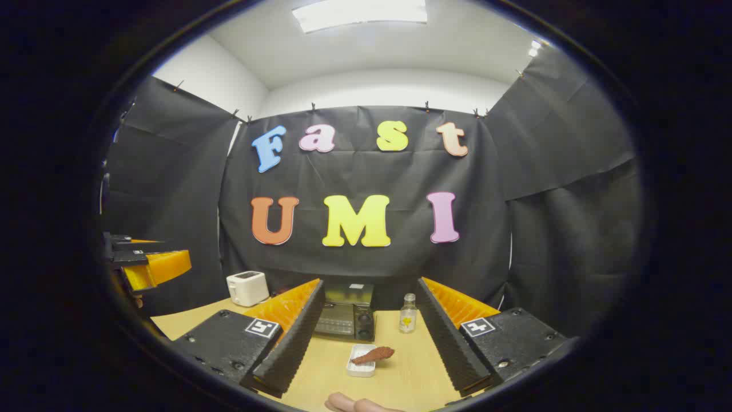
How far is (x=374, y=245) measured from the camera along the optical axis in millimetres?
919

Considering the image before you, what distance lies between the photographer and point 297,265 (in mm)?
903

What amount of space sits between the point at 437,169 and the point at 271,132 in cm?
112.1

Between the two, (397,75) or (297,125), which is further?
(397,75)

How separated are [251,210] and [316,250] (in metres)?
0.504

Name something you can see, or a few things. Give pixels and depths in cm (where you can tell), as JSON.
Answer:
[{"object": "oven", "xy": [346, 317], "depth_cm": 48.0}, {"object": "small bottle", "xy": [408, 313], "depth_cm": 53.8}, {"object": "small white tray", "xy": [361, 368]}]

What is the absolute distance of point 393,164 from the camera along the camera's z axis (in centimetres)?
101.0

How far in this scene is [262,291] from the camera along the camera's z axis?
2.492 ft

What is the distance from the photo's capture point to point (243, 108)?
4.149 ft

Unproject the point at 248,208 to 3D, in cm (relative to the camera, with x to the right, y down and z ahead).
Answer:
(-73.8, -0.9, 96.1)

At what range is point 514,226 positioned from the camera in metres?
0.775

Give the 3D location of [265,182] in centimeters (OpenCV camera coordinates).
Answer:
(-63.5, -19.0, 99.6)

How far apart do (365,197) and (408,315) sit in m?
0.689

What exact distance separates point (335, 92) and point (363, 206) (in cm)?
140.4

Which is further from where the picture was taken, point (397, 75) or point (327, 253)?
point (397, 75)

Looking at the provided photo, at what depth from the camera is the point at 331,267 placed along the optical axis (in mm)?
899

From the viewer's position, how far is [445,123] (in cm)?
104.6

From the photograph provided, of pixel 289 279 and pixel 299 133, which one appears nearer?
pixel 289 279
